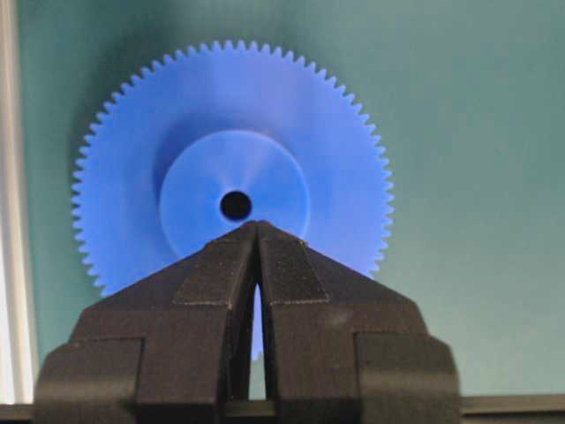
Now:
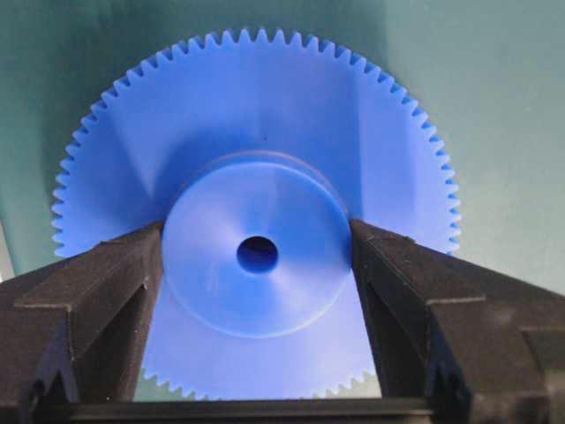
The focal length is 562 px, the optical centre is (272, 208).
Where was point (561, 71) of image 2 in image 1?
[459, 101]
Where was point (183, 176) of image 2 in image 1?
[179, 150]
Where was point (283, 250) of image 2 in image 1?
[256, 204]
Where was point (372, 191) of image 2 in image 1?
[322, 170]
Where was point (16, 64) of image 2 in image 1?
[58, 72]
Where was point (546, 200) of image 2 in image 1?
[458, 200]
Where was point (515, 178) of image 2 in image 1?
[433, 181]
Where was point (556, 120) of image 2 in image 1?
[459, 137]
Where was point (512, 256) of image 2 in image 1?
[436, 248]
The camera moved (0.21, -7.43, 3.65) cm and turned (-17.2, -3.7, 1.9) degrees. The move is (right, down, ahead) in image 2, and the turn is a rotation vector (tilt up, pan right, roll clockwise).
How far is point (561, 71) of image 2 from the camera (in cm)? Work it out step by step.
Same point in image 1: (459, 101)
Lens distortion: small
Corrected for the turn = (459, 101) rotated by (17.2, 3.7, -1.9) degrees = (518, -104)
Disparity in y = -104 - 71 = -175 px
Pixels from centre = -104 - 208 = -312 px
Depth = (focal length × move down - pixels from centre × move ahead) / disparity = (562 × (-7.43) - (-312) × 3.65) / (-175) = (-4175.66 - (-1138.8)) / (-175) = -3036.86 / (-175) = 17.4 cm
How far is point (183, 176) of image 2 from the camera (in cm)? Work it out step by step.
Same point in image 1: (179, 150)
Lens distortion: small
Corrected for the turn = (179, 150) rotated by (17.2, 3.7, -1.9) degrees = (205, -27)
Disparity in y = -27 - 176 = -203 px
Pixels from centre = -27 - 208 = -235 px
Depth = (focal length × move down - pixels from centre × move ahead) / disparity = (562 × (-7.43) - (-235) × 3.65) / (-203) = (-4175.66 - (-857.75)) / (-203) = -3317.91 / (-203) = 16.3 cm
